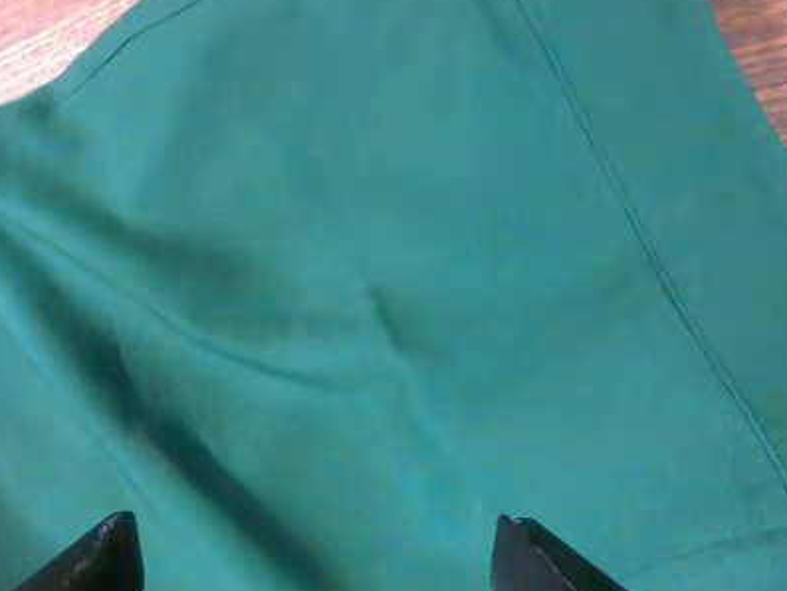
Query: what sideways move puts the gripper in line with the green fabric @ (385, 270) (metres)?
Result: right by 0.018
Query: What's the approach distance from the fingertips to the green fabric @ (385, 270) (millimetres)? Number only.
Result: 141
